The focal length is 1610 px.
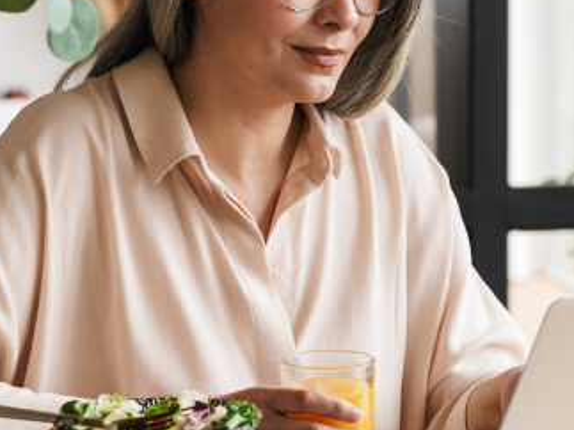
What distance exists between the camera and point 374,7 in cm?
189

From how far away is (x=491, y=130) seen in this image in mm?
2667

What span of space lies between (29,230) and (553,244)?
1.32 meters

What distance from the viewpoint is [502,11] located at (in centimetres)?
264

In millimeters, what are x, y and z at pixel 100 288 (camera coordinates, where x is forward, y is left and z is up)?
(1781, 199, -80)

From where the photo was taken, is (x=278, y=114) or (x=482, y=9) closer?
(x=278, y=114)

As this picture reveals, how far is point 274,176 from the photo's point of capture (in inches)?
74.4

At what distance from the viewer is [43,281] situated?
1.74 m

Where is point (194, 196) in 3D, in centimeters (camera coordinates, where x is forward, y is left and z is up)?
(180, 10, 2)

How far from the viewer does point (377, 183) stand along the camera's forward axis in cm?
195

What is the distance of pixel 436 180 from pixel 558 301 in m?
0.82

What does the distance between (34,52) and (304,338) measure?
331 cm

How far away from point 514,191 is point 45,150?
1136mm

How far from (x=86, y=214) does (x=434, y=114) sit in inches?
41.3

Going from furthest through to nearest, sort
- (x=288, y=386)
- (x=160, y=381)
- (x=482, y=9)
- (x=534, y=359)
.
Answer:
1. (x=482, y=9)
2. (x=160, y=381)
3. (x=288, y=386)
4. (x=534, y=359)

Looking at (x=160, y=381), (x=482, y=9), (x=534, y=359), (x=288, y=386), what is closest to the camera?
(x=534, y=359)

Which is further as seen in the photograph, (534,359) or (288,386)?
(288,386)

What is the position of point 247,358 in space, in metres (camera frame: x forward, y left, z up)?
(1.78, 0.04, -0.16)

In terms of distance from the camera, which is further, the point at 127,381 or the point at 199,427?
the point at 127,381

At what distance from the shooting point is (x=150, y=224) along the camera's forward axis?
1.77 m

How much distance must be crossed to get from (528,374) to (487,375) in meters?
0.65

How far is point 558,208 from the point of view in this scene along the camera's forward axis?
107 inches

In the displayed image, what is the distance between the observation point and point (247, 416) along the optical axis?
1333 millimetres
